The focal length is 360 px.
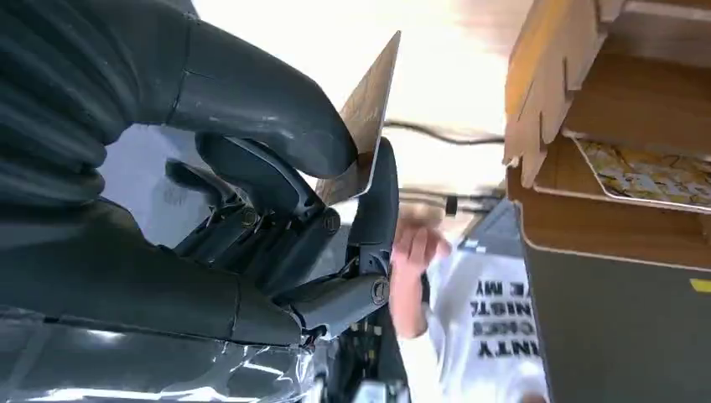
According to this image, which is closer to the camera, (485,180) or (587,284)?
(587,284)

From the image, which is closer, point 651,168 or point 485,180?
point 651,168

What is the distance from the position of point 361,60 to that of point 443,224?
13.06 inches

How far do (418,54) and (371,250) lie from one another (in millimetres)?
196

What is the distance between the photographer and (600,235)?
19.6 centimetres

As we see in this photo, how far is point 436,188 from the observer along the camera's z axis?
458 millimetres

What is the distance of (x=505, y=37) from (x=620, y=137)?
0.125 meters

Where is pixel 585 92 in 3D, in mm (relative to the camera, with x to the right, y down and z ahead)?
(102, -49, 160)

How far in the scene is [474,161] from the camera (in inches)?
15.21

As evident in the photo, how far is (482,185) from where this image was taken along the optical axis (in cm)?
42.9

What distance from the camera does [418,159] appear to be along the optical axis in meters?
0.408

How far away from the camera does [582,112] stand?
0.506ft

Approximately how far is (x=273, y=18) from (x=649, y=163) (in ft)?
0.820

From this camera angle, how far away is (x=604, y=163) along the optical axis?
14.1 centimetres

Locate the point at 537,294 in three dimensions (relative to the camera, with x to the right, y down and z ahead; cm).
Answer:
(15.7, 7.8, 31.1)

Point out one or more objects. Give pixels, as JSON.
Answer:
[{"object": "card", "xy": [367, 117]}]

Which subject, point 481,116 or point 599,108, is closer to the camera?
point 599,108

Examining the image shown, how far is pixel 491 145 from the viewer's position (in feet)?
1.163
